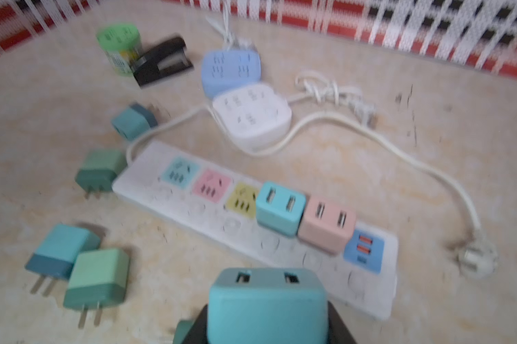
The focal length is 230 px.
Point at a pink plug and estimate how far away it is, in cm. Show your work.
Position in the image: (327, 226)
Edges: (303, 214), (351, 236)
Size in the image = sqrt((351 - 303)^2 + (236 - 214)^2) = 53 px
Actual size ≈ 4.0 cm
Depth = focal length * actual size / size in the image = 230 * 4.0 / 53 = 17.4 cm
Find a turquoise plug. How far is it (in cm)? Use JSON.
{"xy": [280, 208], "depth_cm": 19.1}
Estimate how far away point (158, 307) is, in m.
0.218
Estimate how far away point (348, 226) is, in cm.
18.1
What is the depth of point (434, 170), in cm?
29.2
